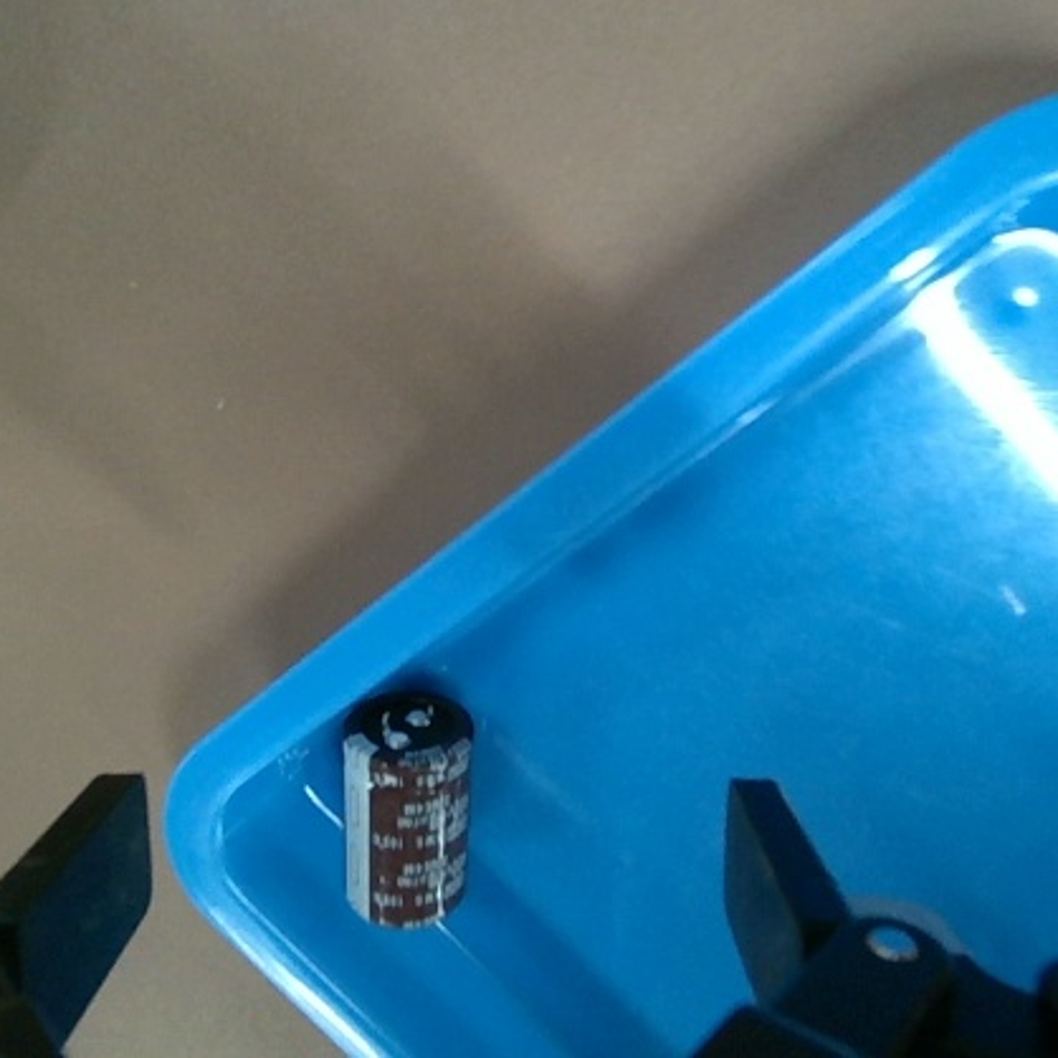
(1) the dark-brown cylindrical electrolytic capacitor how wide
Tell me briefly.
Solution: Just about 1.1 inches.
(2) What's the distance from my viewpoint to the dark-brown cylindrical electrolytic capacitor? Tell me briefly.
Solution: About 8.5 inches from the camera.
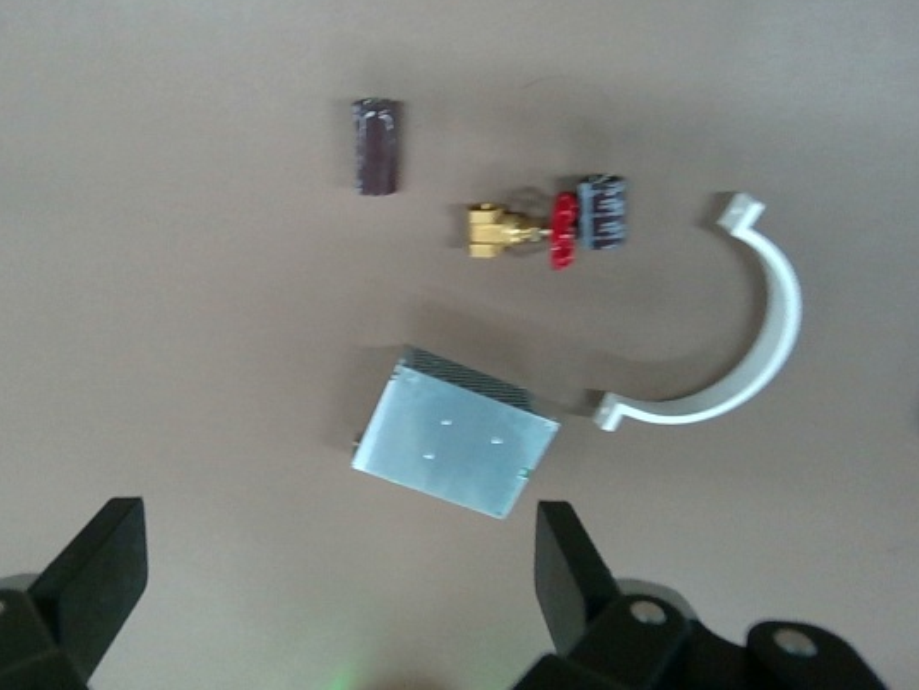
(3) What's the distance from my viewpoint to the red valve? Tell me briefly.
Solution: About 18.0 inches from the camera.
